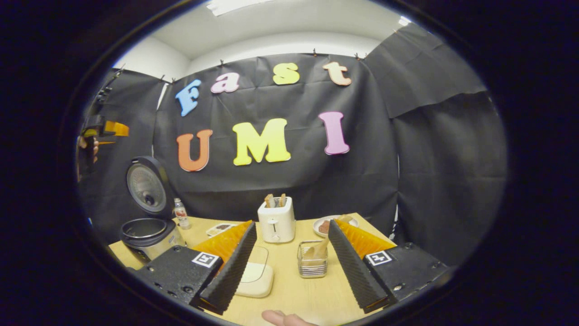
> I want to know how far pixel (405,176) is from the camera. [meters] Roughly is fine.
0.74
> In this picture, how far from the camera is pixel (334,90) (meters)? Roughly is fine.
0.90
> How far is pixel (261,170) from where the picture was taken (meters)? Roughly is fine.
0.87
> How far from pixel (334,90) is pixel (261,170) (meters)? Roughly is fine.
0.83
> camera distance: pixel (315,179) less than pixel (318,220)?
Nope.
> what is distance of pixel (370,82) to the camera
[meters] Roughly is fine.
0.85
